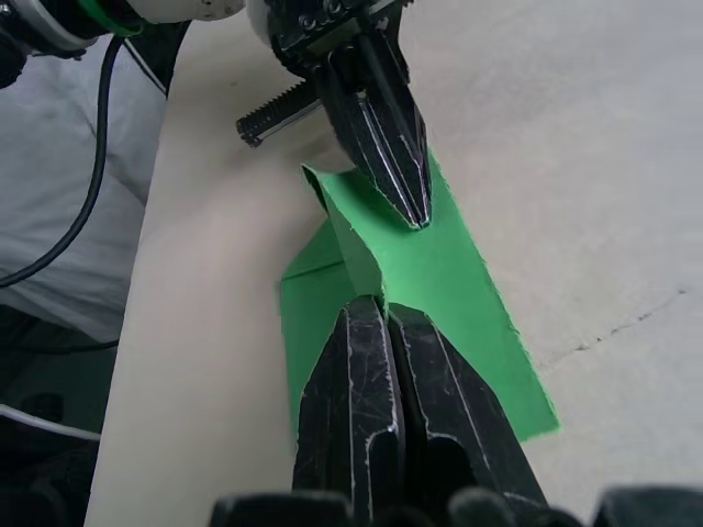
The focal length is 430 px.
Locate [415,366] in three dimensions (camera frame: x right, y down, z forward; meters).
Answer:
(0.010, 0.017, 0.068)

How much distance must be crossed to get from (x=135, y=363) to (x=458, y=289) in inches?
5.88

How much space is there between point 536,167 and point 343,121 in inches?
2.88

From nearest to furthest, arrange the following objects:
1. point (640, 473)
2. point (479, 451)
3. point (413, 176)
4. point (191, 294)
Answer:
point (479, 451)
point (640, 473)
point (413, 176)
point (191, 294)

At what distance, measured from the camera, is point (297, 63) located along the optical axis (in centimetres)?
16.0

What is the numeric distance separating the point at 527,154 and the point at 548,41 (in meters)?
0.071

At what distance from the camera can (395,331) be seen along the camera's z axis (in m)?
0.077

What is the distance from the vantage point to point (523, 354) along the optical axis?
0.119 metres

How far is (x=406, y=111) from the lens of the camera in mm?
149

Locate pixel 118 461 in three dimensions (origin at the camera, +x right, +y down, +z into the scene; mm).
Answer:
(-92, 80, 167)

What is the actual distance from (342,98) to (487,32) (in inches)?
4.31

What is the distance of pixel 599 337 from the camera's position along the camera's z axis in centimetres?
11.8

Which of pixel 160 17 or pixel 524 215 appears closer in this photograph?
pixel 524 215

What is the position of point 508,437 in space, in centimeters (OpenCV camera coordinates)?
(2.2, 2.5, 6.1)

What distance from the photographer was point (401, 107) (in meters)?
0.150

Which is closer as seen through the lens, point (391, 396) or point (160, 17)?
point (391, 396)

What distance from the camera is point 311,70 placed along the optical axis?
16.1 cm

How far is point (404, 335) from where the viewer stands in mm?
75

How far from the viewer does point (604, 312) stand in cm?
12.2

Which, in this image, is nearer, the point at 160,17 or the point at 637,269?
the point at 637,269

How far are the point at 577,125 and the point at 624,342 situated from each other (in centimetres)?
8.7

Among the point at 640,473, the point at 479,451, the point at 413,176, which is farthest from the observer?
the point at 413,176

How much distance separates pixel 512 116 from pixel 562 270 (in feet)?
0.254
